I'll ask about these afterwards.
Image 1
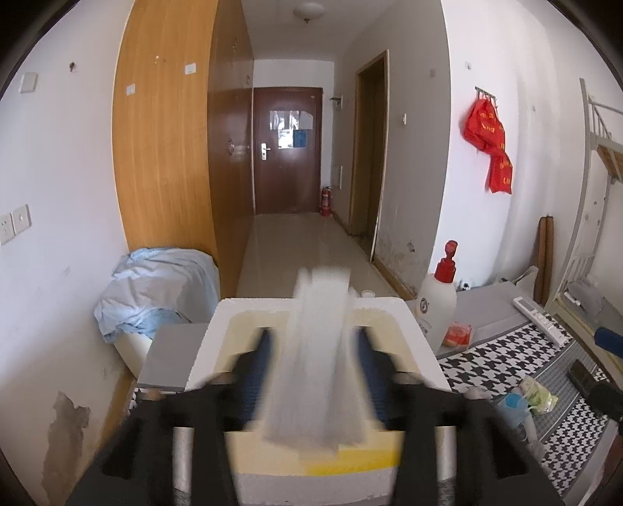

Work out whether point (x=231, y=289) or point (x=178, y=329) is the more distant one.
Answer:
point (x=231, y=289)
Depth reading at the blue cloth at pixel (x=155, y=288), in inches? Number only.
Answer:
35.3
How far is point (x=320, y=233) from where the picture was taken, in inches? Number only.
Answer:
116.0
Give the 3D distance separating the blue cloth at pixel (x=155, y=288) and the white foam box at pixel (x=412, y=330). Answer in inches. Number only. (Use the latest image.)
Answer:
41.5
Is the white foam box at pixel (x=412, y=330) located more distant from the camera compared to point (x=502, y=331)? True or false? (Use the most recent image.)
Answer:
false
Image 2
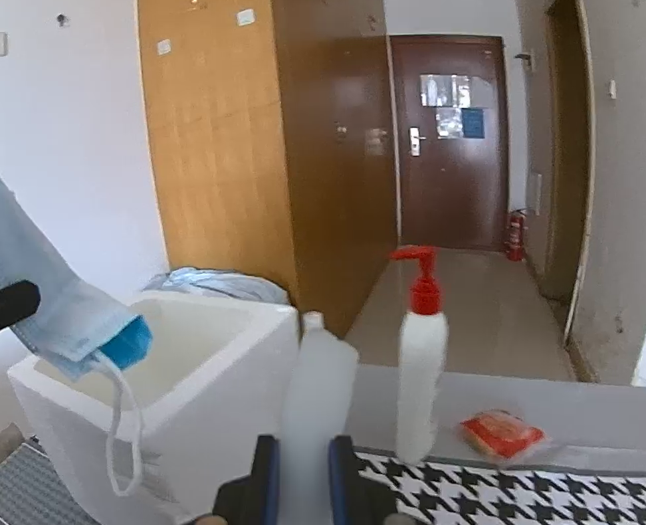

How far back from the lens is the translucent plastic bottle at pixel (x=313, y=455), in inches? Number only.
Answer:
4.6
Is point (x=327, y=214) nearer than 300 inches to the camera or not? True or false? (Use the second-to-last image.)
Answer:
true
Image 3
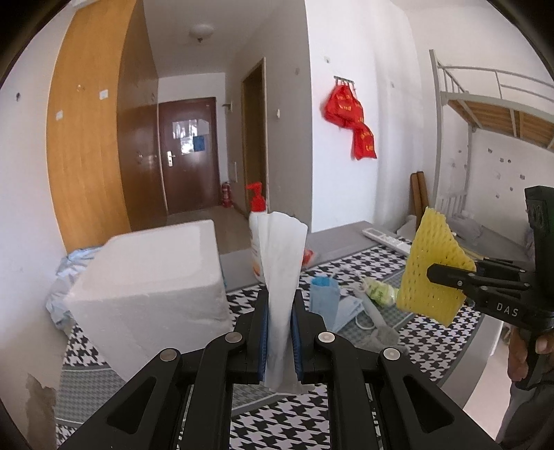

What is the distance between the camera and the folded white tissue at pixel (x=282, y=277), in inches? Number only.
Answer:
4.6
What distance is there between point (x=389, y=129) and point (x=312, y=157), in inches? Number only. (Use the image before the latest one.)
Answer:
75.8
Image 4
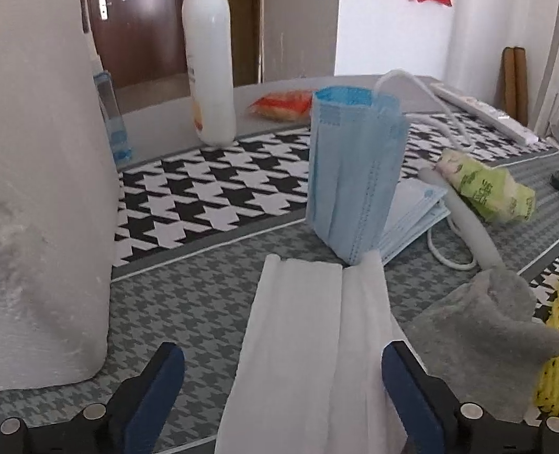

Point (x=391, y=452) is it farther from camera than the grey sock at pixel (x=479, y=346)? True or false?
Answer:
false
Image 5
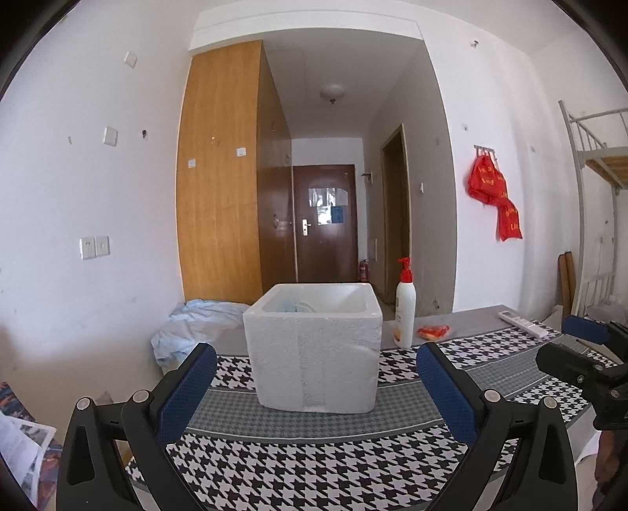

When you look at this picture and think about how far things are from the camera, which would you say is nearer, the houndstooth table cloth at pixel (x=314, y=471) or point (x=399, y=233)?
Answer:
houndstooth table cloth at pixel (x=314, y=471)
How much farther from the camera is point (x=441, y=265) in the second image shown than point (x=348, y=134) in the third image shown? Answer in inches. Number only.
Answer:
72.3
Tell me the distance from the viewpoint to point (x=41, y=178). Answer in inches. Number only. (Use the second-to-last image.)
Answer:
3.9
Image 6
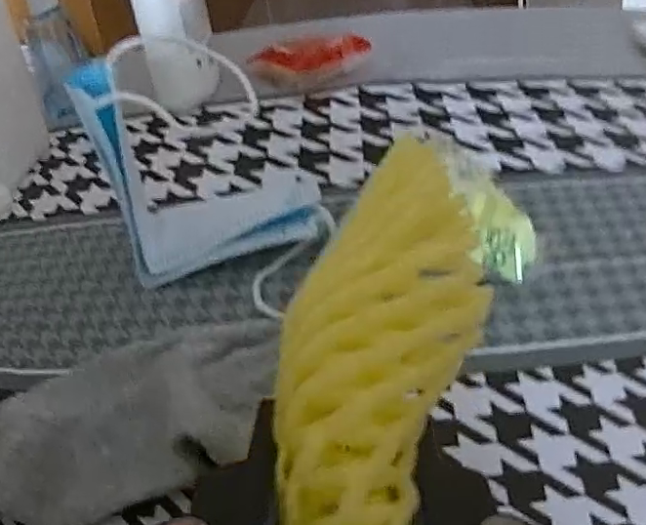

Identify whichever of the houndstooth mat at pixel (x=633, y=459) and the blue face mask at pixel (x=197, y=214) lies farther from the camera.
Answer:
blue face mask
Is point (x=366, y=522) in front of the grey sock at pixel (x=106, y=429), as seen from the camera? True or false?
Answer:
true
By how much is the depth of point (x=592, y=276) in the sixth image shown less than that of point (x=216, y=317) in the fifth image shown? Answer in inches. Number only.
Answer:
43.1
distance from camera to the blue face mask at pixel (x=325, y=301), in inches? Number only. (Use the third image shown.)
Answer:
11.1
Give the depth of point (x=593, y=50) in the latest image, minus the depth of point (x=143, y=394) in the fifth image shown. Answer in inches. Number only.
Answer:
13.9
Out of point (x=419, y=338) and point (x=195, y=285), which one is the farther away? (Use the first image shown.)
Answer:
point (x=195, y=285)
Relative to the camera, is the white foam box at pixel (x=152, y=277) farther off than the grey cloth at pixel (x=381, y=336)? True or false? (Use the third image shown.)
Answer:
false
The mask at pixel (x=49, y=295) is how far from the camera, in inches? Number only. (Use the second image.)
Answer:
7.1
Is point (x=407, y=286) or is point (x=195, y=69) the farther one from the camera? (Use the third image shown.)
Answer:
point (x=195, y=69)
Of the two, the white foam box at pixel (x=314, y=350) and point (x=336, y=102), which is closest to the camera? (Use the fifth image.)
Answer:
white foam box at pixel (x=314, y=350)
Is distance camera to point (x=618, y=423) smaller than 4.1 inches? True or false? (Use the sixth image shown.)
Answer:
false
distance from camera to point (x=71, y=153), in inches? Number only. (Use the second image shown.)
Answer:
45.4
